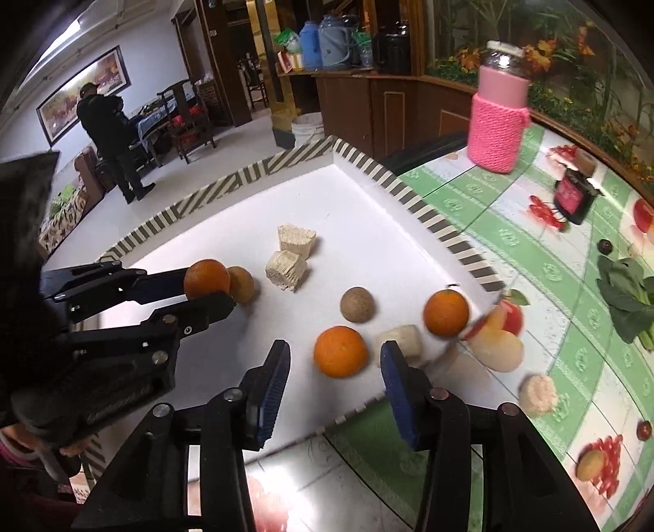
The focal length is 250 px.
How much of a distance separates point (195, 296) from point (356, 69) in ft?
4.728

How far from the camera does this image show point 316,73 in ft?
3.544

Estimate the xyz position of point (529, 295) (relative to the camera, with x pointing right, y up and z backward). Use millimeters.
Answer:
(163, -11, -164)

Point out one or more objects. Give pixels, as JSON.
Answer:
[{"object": "cork chunk", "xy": [403, 343]}]

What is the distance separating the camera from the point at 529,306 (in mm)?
158

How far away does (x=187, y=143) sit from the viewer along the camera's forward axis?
95.87 inches

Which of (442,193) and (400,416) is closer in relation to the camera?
(400,416)

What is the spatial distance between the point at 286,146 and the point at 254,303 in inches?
86.10

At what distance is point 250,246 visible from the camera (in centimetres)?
20.8

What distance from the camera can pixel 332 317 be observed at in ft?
0.550

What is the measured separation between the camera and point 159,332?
0.094m

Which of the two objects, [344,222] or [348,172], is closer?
[344,222]

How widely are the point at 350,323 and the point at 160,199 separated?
252.5 centimetres

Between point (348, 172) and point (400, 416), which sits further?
point (348, 172)

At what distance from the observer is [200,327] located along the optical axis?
0.122m

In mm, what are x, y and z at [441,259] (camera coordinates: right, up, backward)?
(81, 17, -177)

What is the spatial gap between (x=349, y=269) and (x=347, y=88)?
1.326 metres

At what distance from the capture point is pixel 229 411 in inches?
2.59
